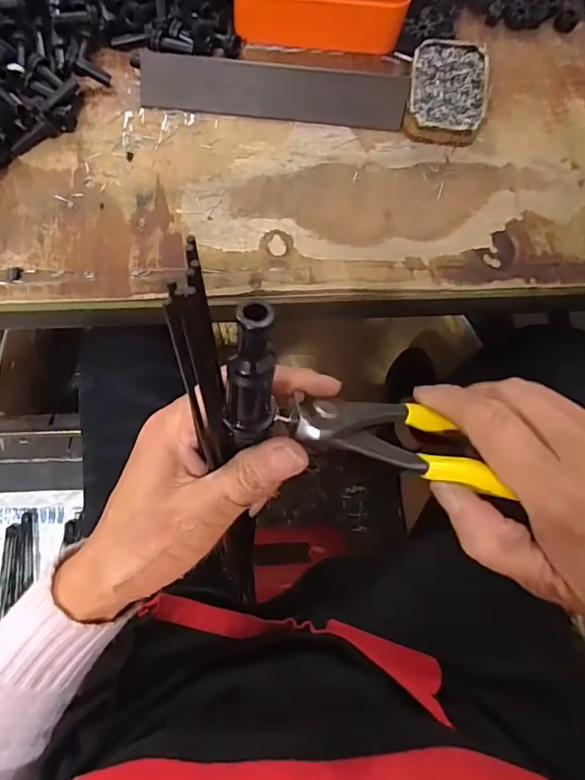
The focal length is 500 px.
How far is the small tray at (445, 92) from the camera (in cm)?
41.0
